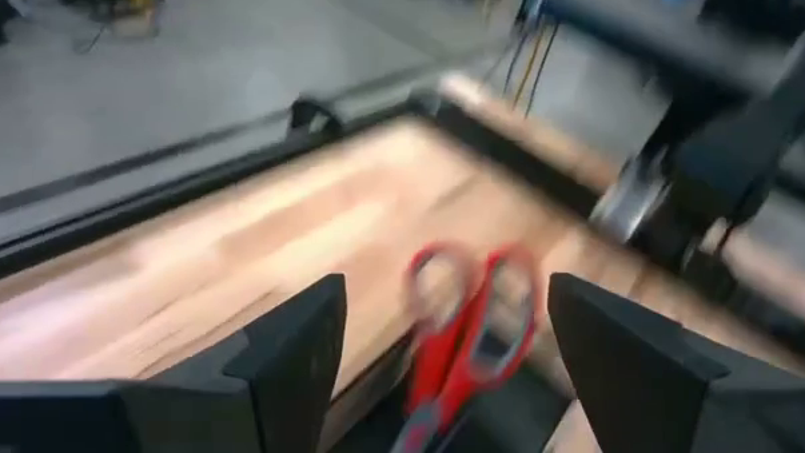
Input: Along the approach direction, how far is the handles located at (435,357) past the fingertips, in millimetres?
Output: Approximately 102 mm.
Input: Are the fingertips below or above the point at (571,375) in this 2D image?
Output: In the 2D image, the fingertips are above the point at (571,375).
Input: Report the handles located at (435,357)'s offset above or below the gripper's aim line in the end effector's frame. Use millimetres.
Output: I'd say 100 mm down.
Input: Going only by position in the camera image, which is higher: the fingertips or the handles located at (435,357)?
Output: In the camera image, the fingertips appear higher than the handles located at (435,357).
